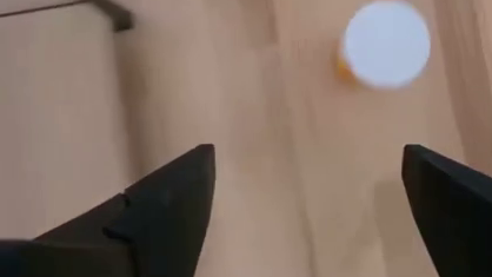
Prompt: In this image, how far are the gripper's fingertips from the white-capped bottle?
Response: Roughly 10.5 centimetres

